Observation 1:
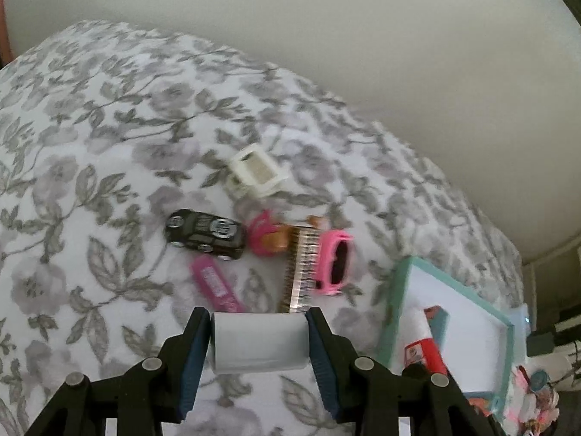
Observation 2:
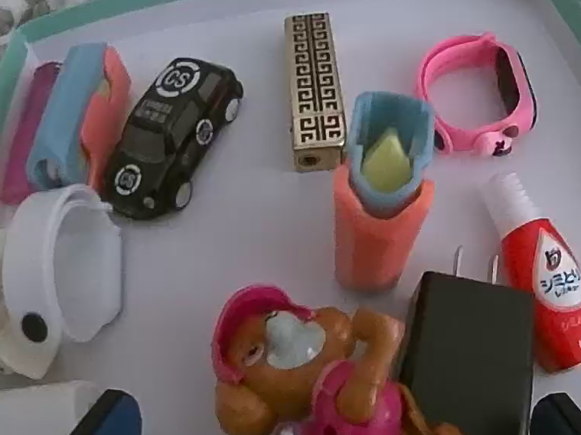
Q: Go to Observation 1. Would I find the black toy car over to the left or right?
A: Left.
